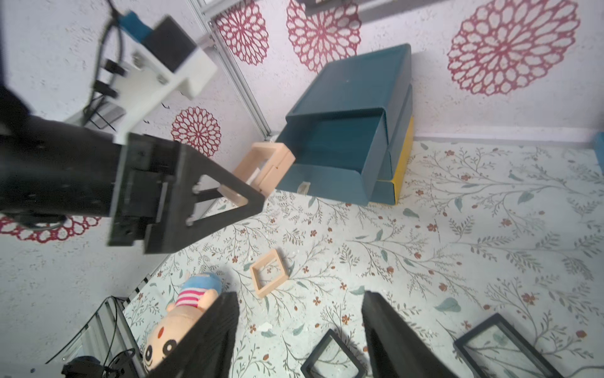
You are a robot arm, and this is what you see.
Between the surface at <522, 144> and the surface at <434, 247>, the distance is 28.7cm.
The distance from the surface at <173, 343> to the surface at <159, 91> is 37.2cm.
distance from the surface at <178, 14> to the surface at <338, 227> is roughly 74.1cm
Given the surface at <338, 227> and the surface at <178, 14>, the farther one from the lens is the surface at <178, 14>.
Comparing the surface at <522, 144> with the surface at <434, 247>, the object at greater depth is the surface at <522, 144>.
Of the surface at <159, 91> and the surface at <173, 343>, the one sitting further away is the surface at <173, 343>.
